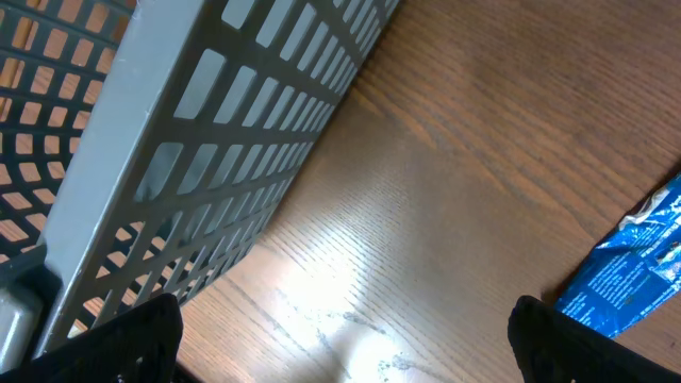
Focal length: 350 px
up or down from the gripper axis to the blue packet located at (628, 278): Down.
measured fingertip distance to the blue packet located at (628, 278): 29.3 centimetres.
